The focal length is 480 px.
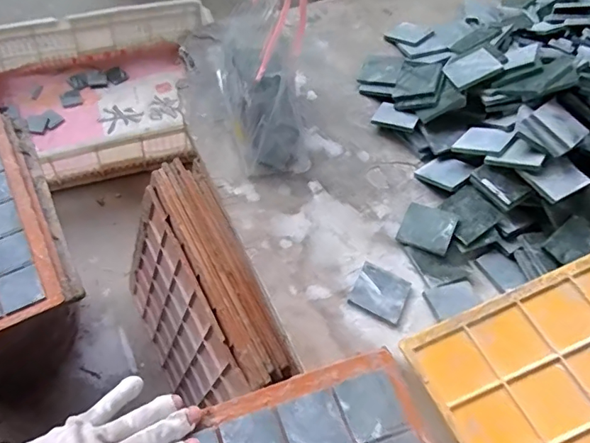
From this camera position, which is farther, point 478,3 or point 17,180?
point 478,3

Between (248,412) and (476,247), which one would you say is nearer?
(248,412)

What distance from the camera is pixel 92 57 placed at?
1.045m

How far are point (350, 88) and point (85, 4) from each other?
0.938 m

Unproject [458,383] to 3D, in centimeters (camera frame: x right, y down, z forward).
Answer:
(13.2, 13.5, 43.6)

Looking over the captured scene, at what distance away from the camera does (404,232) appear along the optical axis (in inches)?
20.65

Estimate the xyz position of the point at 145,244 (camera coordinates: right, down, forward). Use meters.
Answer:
(-0.253, 0.040, 0.779)

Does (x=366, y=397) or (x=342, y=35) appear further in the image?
(x=342, y=35)

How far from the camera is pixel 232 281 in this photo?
637mm

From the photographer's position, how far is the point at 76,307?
32.32 inches

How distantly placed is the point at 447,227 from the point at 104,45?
88.8 cm

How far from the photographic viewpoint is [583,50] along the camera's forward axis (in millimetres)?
570

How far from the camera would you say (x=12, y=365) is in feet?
2.081

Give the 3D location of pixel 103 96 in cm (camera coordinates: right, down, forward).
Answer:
(-43.5, -28.7, 102.8)

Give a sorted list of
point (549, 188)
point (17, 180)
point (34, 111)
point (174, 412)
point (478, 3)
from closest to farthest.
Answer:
point (174, 412)
point (549, 188)
point (17, 180)
point (478, 3)
point (34, 111)

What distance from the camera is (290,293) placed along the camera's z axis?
48.3 centimetres

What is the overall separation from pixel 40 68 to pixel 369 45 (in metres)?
0.750

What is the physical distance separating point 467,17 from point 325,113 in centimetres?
28.0

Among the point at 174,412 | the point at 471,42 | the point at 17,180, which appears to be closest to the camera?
the point at 174,412

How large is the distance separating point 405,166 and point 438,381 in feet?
0.809

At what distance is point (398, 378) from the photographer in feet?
1.471

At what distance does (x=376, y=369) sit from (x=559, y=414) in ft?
0.446

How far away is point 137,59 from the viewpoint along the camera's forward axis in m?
1.114
